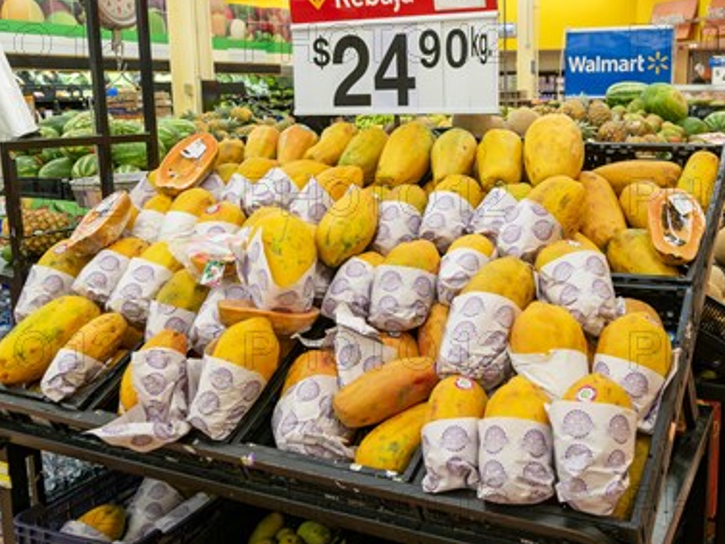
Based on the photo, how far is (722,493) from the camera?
248cm

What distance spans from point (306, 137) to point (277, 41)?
473 inches

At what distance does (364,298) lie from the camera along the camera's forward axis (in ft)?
5.45

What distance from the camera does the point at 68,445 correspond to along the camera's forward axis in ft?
6.06

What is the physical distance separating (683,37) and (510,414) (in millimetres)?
19943

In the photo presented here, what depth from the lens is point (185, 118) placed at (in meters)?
5.56

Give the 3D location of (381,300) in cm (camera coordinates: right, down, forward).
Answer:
(4, 5, 162)

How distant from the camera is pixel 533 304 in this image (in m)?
1.48

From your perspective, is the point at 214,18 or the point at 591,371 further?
the point at 214,18

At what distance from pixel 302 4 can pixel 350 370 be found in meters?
1.08

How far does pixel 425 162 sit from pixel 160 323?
2.47 ft

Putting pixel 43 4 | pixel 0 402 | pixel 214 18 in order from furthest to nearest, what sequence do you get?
pixel 214 18 > pixel 43 4 > pixel 0 402

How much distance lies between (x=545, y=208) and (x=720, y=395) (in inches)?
40.2

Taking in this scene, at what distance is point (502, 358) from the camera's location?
1.48 meters

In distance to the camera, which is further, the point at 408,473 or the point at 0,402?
the point at 0,402

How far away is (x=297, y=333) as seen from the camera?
171 centimetres

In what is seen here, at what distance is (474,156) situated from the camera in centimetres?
206

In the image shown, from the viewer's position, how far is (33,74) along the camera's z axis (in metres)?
10.4

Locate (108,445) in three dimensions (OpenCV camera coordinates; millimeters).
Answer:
(-522, 358, 1808)

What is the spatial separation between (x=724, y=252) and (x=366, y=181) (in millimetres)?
1700

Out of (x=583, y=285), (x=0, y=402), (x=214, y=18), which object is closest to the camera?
(x=583, y=285)

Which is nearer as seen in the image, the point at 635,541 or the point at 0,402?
the point at 635,541

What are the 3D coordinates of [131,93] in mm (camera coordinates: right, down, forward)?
(-1786, -1394, 6712)
